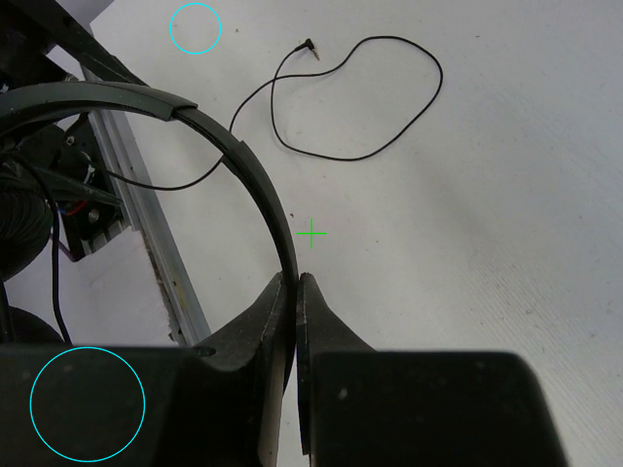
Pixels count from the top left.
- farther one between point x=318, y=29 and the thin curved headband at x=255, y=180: Point x=318, y=29.
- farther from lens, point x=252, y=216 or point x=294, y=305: Point x=252, y=216.
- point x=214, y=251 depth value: 17.7 inches.
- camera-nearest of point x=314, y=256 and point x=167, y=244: Point x=314, y=256.
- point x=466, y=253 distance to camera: 13.7 inches.
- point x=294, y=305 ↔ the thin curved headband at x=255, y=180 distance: 1.5 inches.
